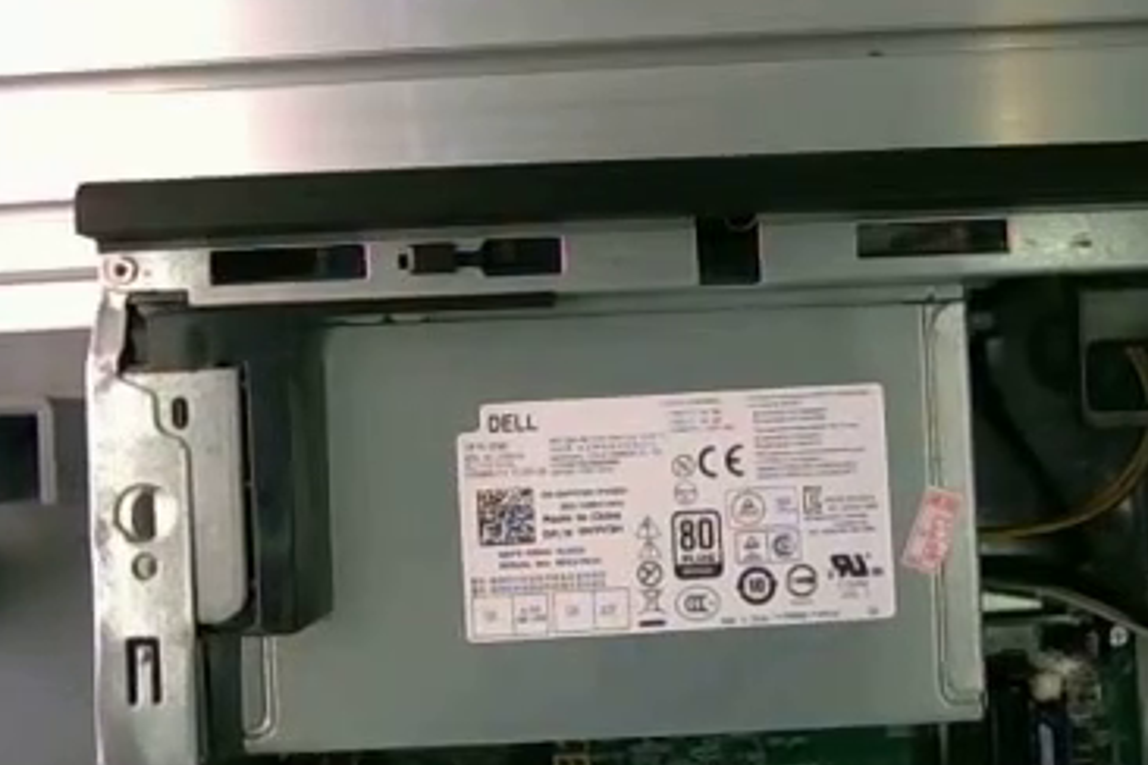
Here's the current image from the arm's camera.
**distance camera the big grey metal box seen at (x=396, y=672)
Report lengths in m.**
0.221 m

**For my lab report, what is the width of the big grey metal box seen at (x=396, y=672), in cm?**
7.6 cm

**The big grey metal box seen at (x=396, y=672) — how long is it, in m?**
0.114 m

